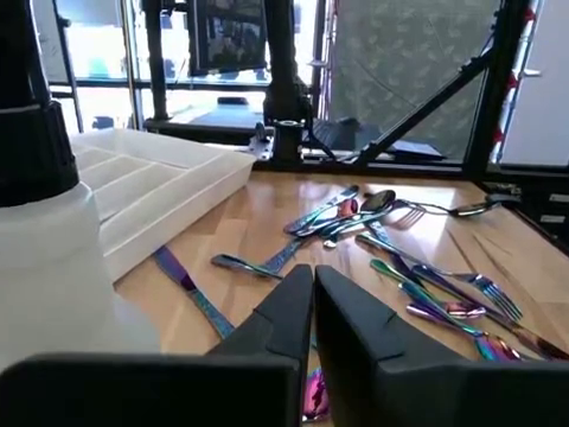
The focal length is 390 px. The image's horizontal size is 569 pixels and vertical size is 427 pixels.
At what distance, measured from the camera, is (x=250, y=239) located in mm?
502

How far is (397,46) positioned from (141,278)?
7.363 feet

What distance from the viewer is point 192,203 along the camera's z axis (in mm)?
503

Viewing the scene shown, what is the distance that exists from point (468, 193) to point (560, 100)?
2.284 m

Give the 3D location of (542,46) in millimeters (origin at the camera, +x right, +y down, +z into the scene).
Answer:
(1523, -984, 2283)

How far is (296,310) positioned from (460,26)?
2587mm

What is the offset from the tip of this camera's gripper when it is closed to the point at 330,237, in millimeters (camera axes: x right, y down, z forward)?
(52, 12, 402)

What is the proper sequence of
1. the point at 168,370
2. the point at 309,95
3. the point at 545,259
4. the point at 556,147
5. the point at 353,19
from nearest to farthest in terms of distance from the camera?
the point at 168,370, the point at 545,259, the point at 309,95, the point at 353,19, the point at 556,147

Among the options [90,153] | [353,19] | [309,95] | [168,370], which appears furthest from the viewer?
[353,19]

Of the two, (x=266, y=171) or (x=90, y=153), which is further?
(x=266, y=171)

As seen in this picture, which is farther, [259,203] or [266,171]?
[266,171]

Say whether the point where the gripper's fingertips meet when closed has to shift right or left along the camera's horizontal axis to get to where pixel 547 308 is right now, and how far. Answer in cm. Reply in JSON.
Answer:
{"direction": "right", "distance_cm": 26.4}

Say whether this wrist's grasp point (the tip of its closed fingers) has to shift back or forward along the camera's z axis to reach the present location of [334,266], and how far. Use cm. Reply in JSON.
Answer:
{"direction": "forward", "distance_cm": 34.0}

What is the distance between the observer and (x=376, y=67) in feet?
7.444

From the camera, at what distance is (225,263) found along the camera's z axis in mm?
439

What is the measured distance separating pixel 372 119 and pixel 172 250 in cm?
216.1

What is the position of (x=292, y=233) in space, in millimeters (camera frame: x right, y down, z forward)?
(10, 26, 516)

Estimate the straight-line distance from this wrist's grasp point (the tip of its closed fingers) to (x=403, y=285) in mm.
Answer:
336

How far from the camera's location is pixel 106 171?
581 millimetres

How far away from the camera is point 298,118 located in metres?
0.719

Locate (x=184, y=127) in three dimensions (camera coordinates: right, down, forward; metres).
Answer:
(-0.324, -0.278, 1.236)

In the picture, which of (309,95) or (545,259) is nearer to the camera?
(545,259)

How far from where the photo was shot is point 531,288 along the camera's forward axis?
429 mm

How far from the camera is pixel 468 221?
1.938ft

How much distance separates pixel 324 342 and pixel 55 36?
12.207 feet

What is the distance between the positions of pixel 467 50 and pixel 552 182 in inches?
71.82

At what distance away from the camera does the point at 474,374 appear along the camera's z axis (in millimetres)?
35
